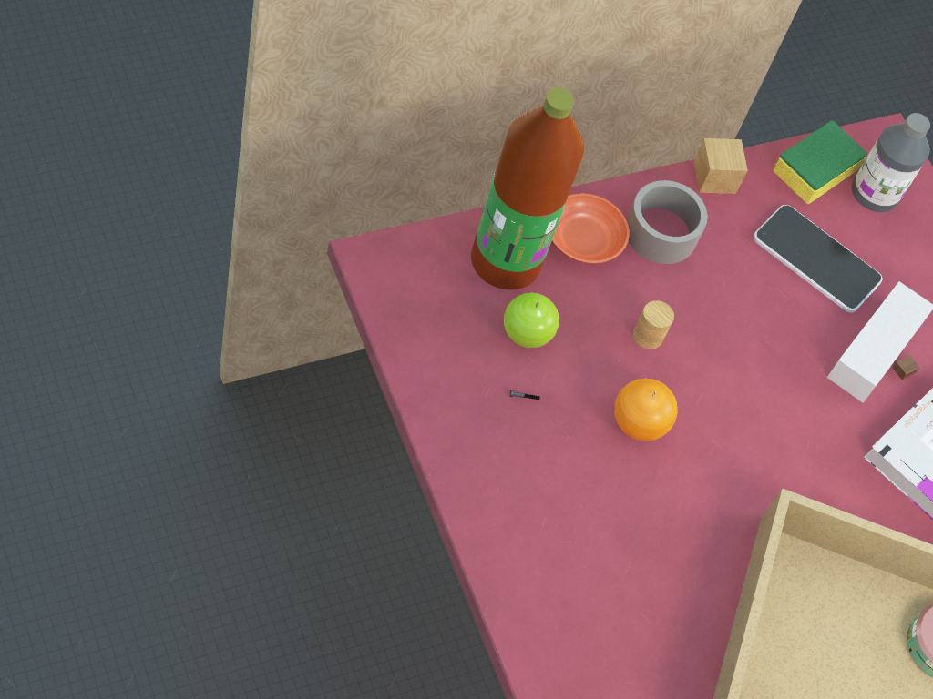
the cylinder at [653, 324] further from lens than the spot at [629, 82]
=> no
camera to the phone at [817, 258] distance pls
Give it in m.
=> The image puts the phone at [817, 258] at a depth of 2.19 meters.
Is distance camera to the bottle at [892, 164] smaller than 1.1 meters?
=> no
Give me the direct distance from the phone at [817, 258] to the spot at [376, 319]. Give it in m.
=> The distance of the phone at [817, 258] from the spot at [376, 319] is about 0.57 meters.
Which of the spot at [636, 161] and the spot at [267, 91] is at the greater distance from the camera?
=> Of the two, the spot at [636, 161] and the spot at [267, 91], the farther is the spot at [636, 161].
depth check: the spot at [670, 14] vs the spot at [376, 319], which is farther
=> Comparing how far the spot at [670, 14] and the spot at [376, 319] are from the camera, the farther is the spot at [670, 14].
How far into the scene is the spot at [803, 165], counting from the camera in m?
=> Seen from the camera, the spot at [803, 165] lies at a depth of 2.23 meters.
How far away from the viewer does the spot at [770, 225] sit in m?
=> The camera is separated from the spot at [770, 225] by 2.20 meters.
